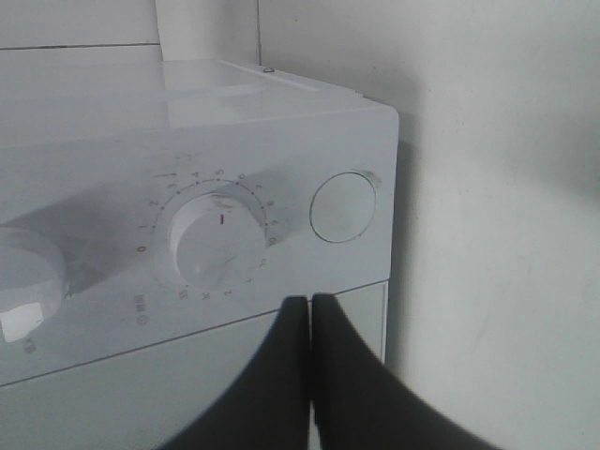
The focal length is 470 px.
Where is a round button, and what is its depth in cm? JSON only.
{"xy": [342, 208], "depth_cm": 21.8}
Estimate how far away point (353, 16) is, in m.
0.28
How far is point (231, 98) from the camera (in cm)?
23.7
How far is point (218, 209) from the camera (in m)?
0.18
